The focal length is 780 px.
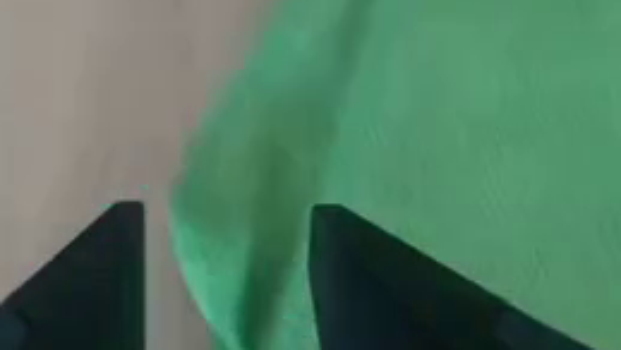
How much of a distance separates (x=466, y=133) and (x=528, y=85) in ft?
0.057

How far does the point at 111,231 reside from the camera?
0.090 metres

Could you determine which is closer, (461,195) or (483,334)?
(483,334)

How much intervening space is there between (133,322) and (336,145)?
9.6 cm

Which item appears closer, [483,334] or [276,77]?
[483,334]

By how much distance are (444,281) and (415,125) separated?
0.092m

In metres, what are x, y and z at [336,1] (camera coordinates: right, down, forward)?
(0.006, -0.040, 0.182)

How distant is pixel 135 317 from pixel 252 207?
8.3 centimetres

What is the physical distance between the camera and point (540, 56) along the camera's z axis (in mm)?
178

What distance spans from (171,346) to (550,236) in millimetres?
79

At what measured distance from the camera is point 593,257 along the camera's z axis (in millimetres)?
165

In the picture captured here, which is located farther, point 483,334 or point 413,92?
point 413,92

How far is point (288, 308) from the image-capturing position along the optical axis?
0.160 m

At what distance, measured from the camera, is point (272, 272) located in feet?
0.534

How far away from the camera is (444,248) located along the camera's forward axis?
0.165m

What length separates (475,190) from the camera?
16.9 centimetres

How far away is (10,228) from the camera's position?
0.552 ft

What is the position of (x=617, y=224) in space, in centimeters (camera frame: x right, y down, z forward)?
(5.9, 0.9, 16.7)

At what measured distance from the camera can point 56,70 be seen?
18.0 cm

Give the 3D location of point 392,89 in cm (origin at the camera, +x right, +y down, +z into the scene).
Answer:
(1.7, -1.9, 17.6)

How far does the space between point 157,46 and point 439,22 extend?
0.213 feet
